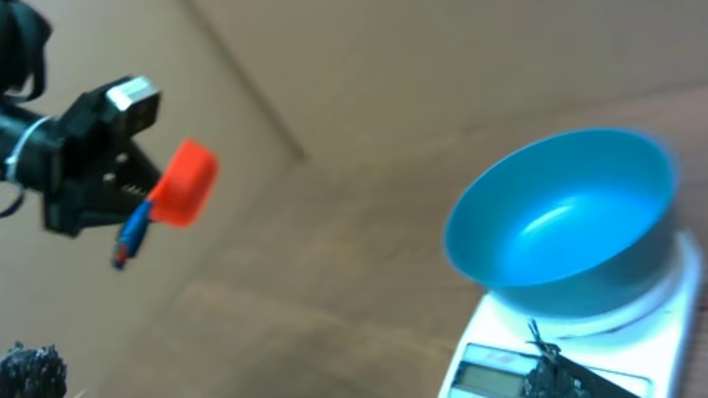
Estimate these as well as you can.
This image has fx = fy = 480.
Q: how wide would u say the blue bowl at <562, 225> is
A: Approximately 6.4 inches.
